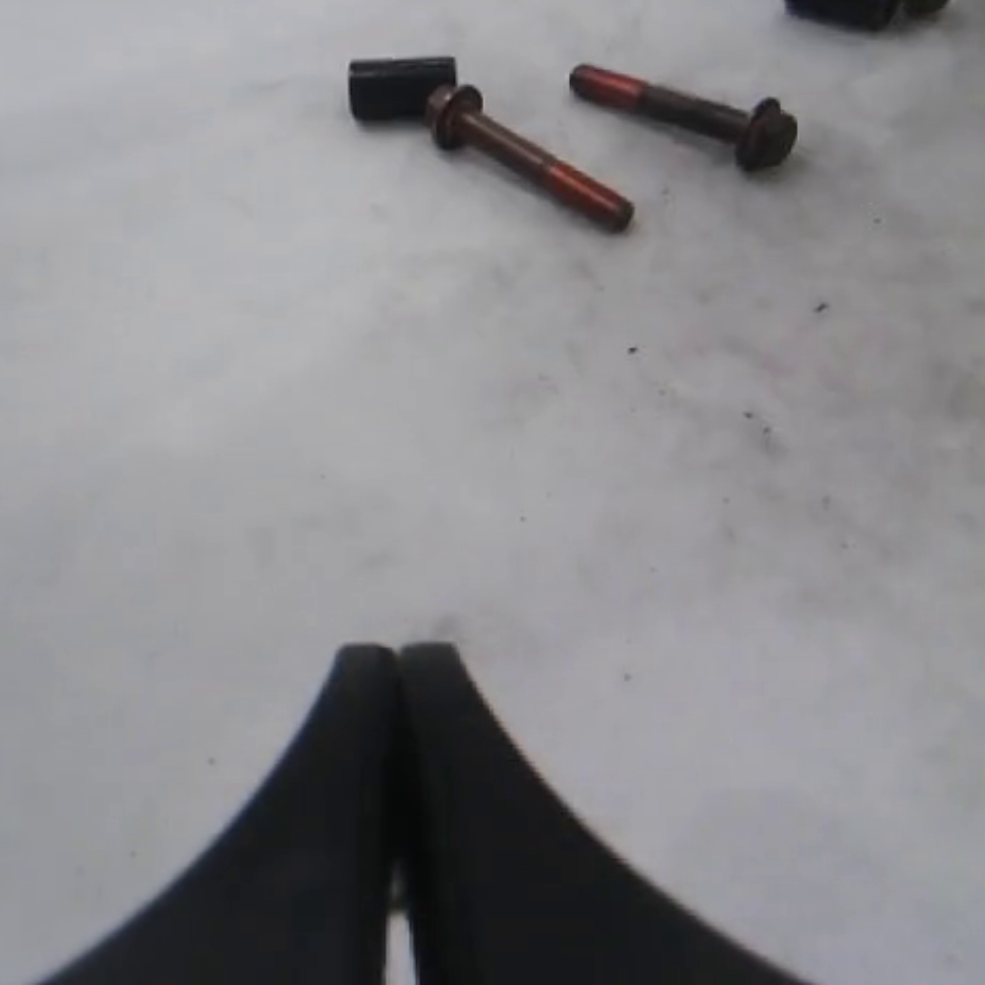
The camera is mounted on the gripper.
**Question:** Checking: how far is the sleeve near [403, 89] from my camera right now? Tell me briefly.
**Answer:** In this image, the depth of the sleeve near [403, 89] is roughly 32.8 cm.

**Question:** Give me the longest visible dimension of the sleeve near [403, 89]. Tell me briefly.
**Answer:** Judging from the image, the sleeve near [403, 89] is about 2.8 cm long.

